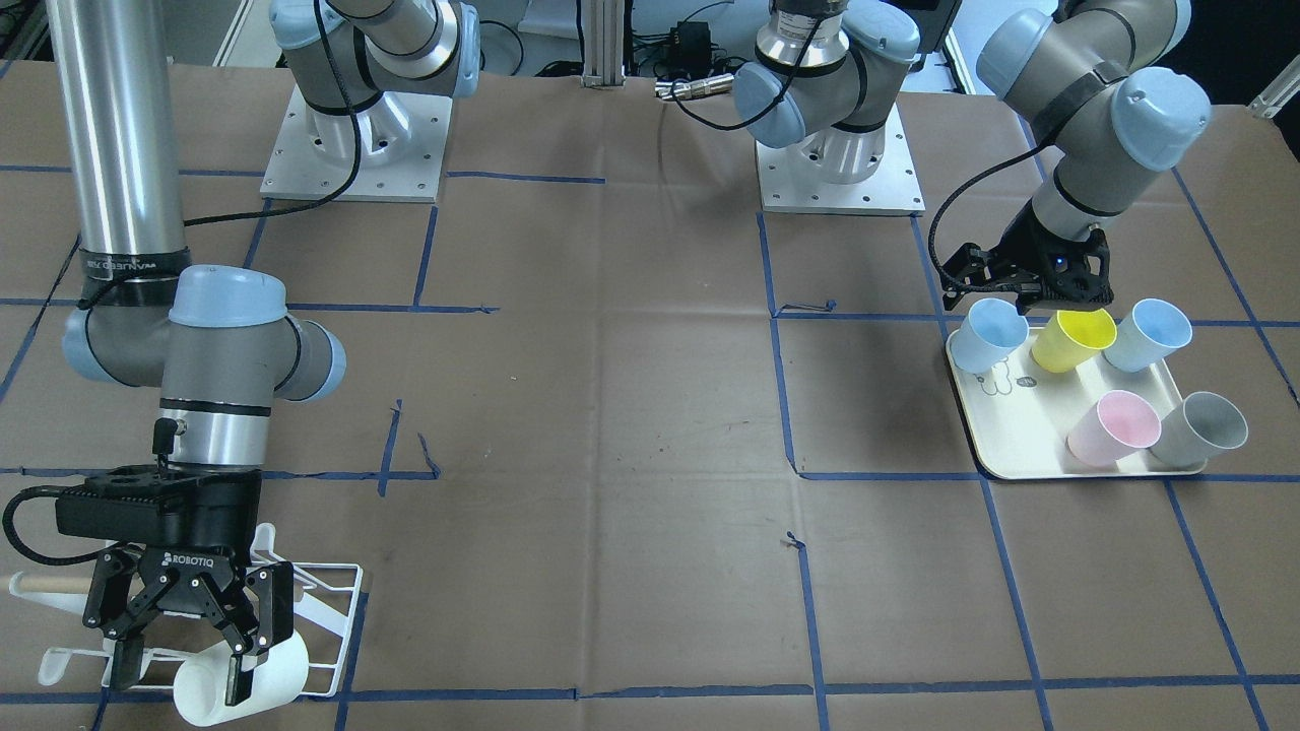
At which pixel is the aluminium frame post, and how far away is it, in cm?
(602, 20), 109.0 cm
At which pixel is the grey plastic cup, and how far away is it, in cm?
(1201, 426), 87.8 cm
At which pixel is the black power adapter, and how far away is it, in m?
(690, 40), 2.271 m
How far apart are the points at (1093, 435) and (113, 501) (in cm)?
95.5
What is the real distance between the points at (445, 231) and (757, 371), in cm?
49.4
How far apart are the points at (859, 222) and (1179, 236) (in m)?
0.50
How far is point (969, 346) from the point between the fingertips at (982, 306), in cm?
6.4
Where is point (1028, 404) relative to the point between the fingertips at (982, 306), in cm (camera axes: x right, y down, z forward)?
9.2, 12.3, 6.9
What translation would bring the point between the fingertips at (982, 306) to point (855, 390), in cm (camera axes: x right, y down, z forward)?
-13.3, 10.5, 7.4
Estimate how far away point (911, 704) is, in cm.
74.4
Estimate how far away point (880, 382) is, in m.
0.94
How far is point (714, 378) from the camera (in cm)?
92.9
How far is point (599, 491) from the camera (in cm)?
84.1
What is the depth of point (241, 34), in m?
2.25
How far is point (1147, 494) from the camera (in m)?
0.87
